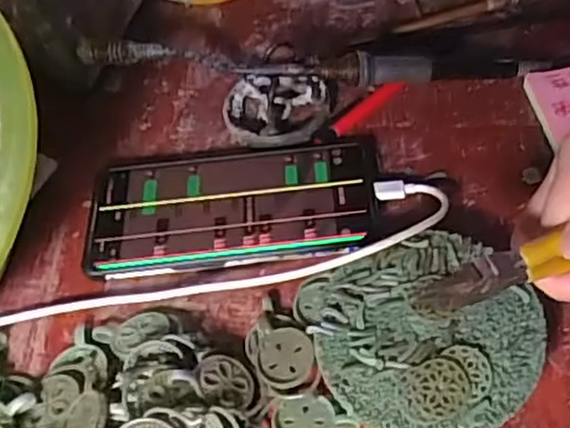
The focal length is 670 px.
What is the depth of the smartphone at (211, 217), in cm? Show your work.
Opposite edges: (87, 230), (374, 198)
True size parallel to the image plane ≈ 16.9 cm
Size in pixels = sqrt((374 - 87)^2 + (230 - 198)^2) = 289 px
Depth = focal length * true size / size in pixels = 670 * 16.9 / 289 = 39.2 cm
